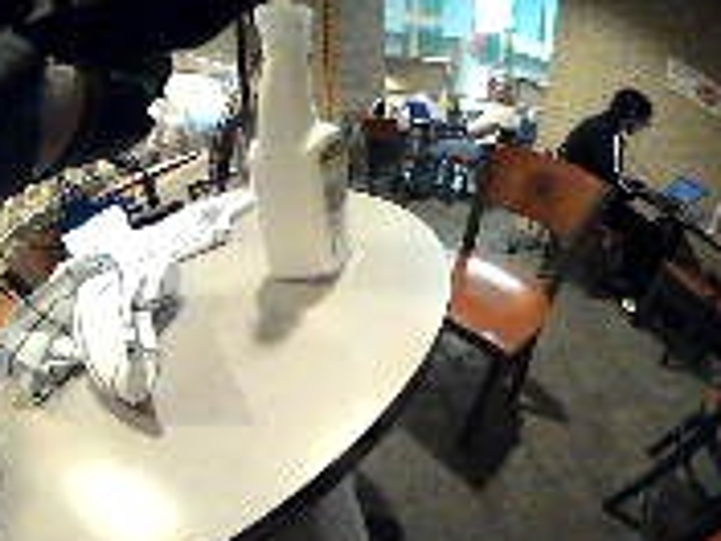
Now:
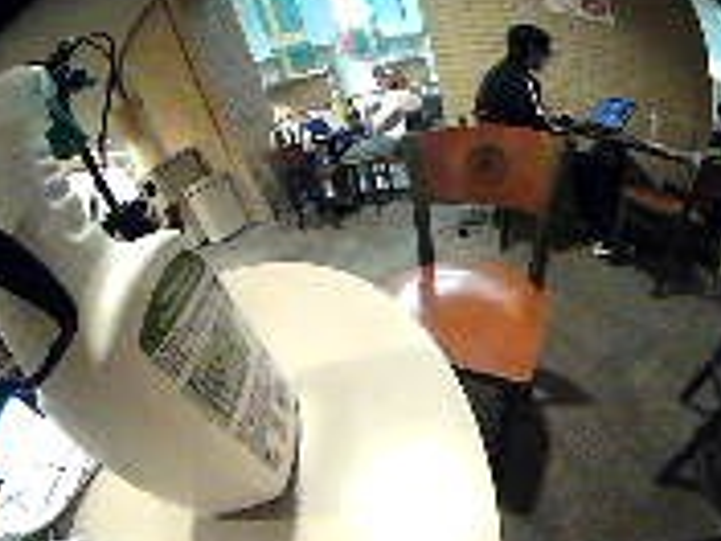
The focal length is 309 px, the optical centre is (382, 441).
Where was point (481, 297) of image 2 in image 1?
[502, 287]
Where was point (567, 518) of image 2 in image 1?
[513, 505]
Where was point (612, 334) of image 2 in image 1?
[609, 378]
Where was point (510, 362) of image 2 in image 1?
[502, 336]
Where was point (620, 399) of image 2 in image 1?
[594, 430]
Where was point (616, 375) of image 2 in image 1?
[598, 410]
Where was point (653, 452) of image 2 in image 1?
[609, 482]
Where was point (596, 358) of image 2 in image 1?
[586, 391]
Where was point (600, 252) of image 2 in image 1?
[627, 308]
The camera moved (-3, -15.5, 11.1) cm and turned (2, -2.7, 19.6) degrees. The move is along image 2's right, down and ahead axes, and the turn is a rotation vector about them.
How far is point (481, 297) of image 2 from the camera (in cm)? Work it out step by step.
In image 1: (502, 287)
Lens distortion: too large to triangulate
Depth by eye ≈ 70.1 cm
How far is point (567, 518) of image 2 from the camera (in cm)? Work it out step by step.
In image 1: (513, 505)
Lens distortion: too large to triangulate
Depth by eye ≈ 82.7 cm
